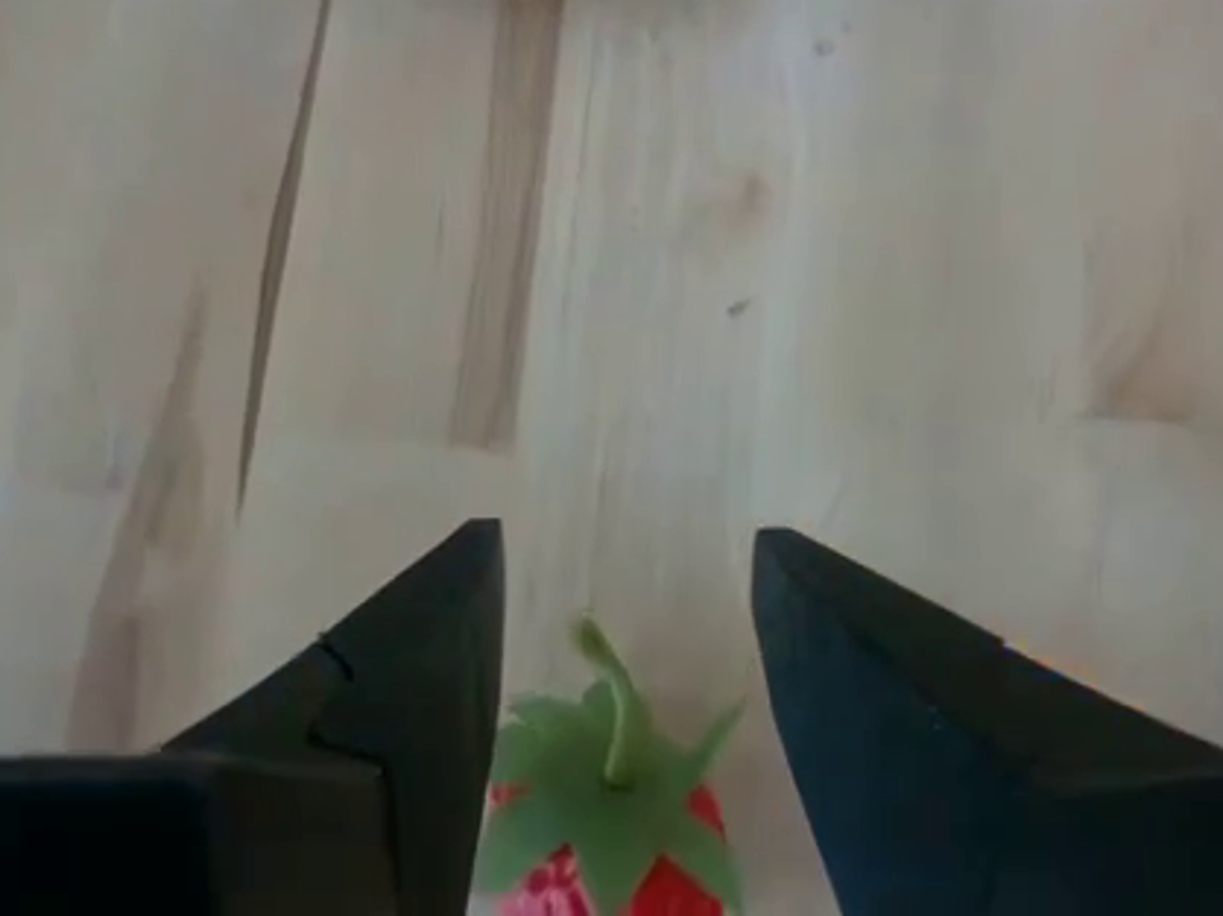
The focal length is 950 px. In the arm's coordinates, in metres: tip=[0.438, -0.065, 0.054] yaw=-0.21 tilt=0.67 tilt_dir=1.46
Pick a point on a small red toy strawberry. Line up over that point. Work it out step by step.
Small red toy strawberry: at (604, 844)
Spot straight below the gripper: (631, 597)
Error right in the image ≈ -0.004 m
Error up in the image ≈ -0.031 m
Image right, in the arm's axes = (cos(yaw), sin(yaw)) = (cos(-0.21), sin(-0.21)) = (0.978, -0.208)
Image up, in the arm's axes = (-sin(yaw), cos(yaw)) = (0.208, 0.978)
Move = error right · image right + error up · image up = -0.004 · (0.978, -0.208) + (-0.031) · (0.208, 0.978) = (-0.010, -0.029) m
New position = tip + move = (0.438, -0.065) + (-0.010, -0.029) = (0.428, -0.094) m
Distance to move = √((-0.010)² + (-0.029)²) = 0.031 m
Lined up to begin with (within 0.02 m)? 0.031 ≥ 0.02, so no
